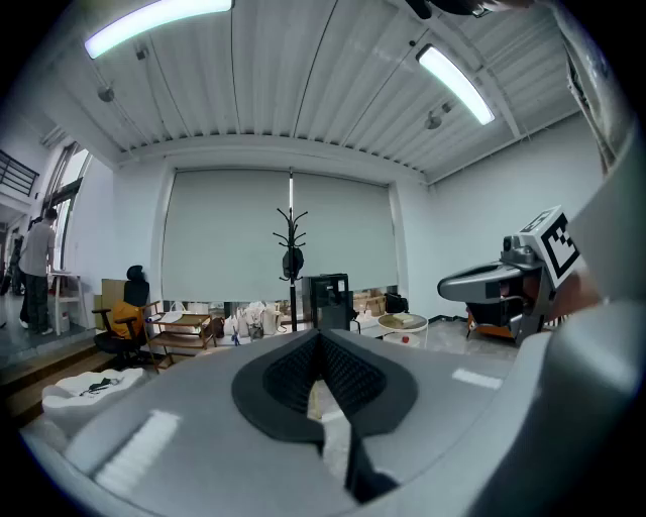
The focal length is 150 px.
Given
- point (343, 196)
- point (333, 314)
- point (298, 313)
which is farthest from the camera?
point (343, 196)

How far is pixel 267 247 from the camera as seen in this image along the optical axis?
1.899m

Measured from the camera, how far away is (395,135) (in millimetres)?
1771

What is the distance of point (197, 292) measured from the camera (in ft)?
5.146

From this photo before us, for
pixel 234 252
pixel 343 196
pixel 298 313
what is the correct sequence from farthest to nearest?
1. pixel 343 196
2. pixel 298 313
3. pixel 234 252

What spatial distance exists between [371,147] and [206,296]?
3.192 meters

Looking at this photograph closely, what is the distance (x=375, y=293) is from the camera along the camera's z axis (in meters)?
2.348

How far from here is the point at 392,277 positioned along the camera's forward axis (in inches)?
94.96

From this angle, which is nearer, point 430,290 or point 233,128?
point 233,128

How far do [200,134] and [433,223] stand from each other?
423.6 cm

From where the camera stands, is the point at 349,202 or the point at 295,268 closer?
the point at 295,268

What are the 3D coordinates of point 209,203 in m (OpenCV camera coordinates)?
(-1.485, -0.705, 1.719)

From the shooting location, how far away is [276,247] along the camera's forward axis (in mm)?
1929

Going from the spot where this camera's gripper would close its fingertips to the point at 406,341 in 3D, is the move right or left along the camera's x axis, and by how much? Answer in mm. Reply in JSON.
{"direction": "right", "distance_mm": 1016}

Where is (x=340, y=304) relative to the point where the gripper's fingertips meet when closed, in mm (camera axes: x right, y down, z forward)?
(189, 422, 1336)

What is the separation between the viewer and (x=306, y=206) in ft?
6.883

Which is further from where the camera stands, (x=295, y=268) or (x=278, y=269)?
(x=278, y=269)

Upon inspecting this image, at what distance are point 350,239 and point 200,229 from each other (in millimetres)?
2086

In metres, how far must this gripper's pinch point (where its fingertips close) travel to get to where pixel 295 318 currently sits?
1.416

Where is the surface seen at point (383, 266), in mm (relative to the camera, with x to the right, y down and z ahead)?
(1017, 164, 2374)

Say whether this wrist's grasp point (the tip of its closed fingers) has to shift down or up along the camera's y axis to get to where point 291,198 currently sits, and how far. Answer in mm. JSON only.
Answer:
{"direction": "up", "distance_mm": 865}

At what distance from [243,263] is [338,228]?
4.536 ft

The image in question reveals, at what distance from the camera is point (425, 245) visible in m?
2.469

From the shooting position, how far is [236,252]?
1.775 metres

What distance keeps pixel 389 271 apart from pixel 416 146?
211.9 centimetres

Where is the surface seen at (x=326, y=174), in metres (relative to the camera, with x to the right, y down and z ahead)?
(0.095, -1.302, 2.250)

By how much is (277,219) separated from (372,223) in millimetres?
1512
